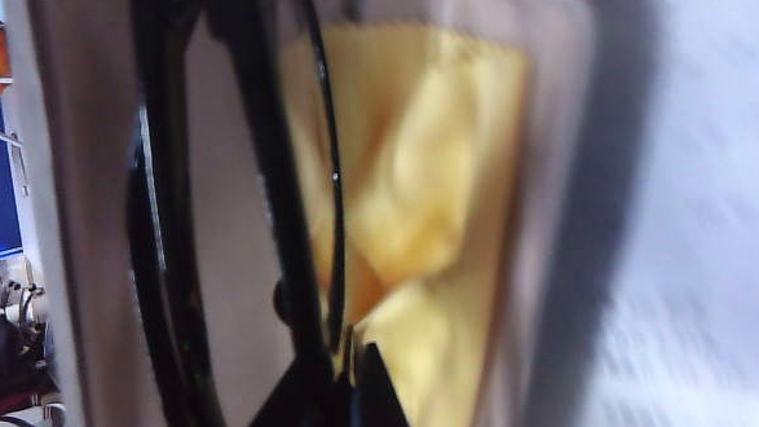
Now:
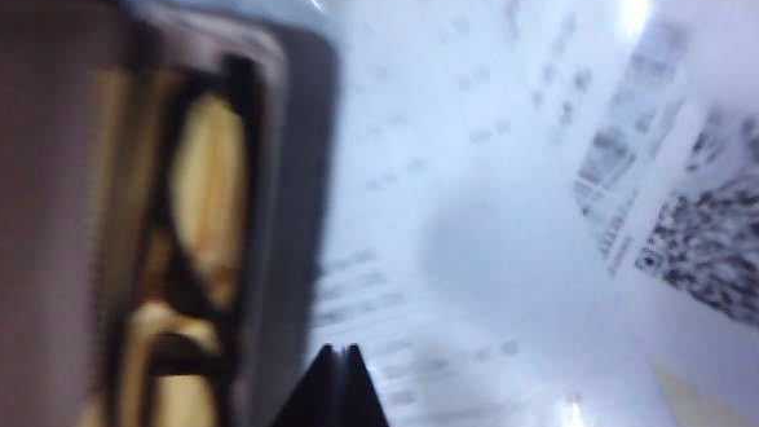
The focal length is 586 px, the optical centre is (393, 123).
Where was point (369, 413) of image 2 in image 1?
on the gripper
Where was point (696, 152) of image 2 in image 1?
out of view
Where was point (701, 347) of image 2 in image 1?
out of view
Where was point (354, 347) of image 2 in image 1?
on the gripper
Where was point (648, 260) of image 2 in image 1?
out of view
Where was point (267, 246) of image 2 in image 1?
[548, 273]
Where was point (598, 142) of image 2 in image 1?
out of view
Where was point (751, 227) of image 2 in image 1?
out of view
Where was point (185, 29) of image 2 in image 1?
out of view
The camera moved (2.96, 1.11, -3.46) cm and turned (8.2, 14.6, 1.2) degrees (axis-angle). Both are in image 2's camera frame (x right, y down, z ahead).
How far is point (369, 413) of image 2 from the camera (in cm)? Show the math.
In image 1: it moves with the camera, so can't triangulate
Depth ≈ 7.7 cm
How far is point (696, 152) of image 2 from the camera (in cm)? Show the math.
In image 1: out of view, so can't triangulate
Depth ≈ 9.3 cm
